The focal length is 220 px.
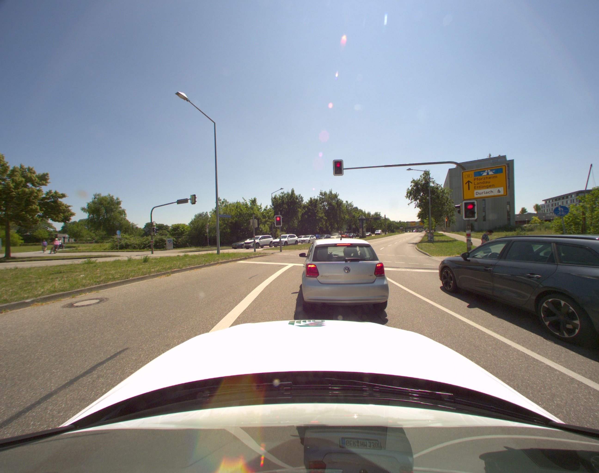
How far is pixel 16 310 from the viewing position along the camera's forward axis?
4.89 meters

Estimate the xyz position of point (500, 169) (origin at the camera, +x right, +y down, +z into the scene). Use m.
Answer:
(9.43, -3.13, 10.75)

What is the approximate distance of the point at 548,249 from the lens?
11.1ft

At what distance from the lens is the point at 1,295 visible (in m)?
5.36

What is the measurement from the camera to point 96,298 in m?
5.73

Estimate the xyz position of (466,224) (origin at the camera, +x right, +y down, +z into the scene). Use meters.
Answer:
(57.95, -3.62, 80.00)

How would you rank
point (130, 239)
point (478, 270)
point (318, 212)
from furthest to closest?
point (318, 212) > point (130, 239) > point (478, 270)

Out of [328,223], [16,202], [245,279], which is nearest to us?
[245,279]

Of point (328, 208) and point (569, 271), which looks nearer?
point (569, 271)

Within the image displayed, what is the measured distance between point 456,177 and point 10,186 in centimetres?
3552

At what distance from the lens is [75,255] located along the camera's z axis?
84.1ft

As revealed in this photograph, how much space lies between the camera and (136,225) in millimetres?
53011

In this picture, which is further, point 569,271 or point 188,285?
point 188,285

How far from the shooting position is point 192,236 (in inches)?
1416

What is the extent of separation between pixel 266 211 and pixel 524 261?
37.5 m

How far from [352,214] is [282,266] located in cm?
7064

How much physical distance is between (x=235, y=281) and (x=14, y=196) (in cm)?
2819

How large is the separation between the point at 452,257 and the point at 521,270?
6.57 feet

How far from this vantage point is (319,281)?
4.13m

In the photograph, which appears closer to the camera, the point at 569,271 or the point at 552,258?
the point at 569,271

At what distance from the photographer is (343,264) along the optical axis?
4.08 m

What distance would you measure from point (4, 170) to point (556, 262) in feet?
128

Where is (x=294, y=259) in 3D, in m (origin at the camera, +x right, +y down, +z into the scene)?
(-0.61, 1.50, 13.98)
